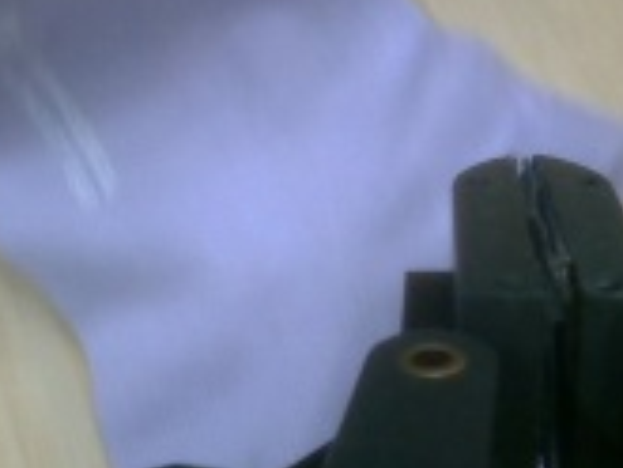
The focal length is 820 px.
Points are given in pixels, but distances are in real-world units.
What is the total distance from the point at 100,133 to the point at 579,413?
0.313 feet

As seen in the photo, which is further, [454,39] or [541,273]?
[454,39]

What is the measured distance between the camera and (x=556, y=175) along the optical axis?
0.298ft

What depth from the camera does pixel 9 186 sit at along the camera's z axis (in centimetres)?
15.2

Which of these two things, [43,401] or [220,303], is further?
[43,401]

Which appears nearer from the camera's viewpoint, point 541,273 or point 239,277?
point 541,273

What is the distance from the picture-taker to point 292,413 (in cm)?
11.5

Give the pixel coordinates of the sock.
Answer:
(122, 1)

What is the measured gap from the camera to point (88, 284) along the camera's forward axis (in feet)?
0.47

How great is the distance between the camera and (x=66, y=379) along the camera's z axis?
0.15 metres

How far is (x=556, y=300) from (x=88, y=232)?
8.7 cm

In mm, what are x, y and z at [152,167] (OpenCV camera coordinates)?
(-25, -11, 137)

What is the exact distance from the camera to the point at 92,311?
5.71 inches

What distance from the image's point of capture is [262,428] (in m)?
0.12

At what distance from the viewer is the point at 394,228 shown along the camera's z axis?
0.417 feet

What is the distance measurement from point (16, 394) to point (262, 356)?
5.1 centimetres

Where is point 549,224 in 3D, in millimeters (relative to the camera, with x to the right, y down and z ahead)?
(25, -1, 84)

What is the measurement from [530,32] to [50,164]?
90 mm
